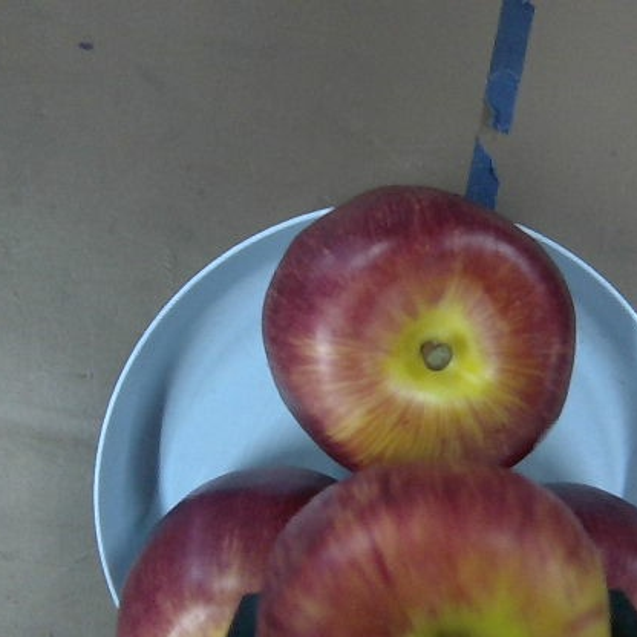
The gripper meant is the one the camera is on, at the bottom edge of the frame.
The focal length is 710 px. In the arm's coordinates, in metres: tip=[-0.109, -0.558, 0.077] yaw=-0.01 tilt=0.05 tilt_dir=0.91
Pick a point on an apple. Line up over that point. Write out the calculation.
Apple: at (437, 628)
Where the gripper would land: (409, 528)
Error right in the picture ≈ -0.004 m
Error up in the picture ≈ 0.021 m, after correcting for the viewing angle (in raw pixels, the point is below the landing spot)
Picture right, in the arm's axes = (cos(yaw), sin(yaw)) = (cos(-0.01), sin(-0.01)) = (1.000, -0.010)
Picture up, in the arm's axes = (-sin(yaw), cos(yaw)) = (0.010, 1.000)
Move = error right × picture right + error up × picture up = -0.004 × (1.000, -0.010) + 0.021 × (0.010, 1.000) = (-0.004, 0.021) m
Goal = tip + move = (-0.109, -0.558) + (-0.004, 0.021) = (-0.113, -0.537) m
Length of the move = √((-0.004)² + 0.021²) = 0.021 m
Lined up before moving (within 0.02 m)? 0.021 ≥ 0.02, so no
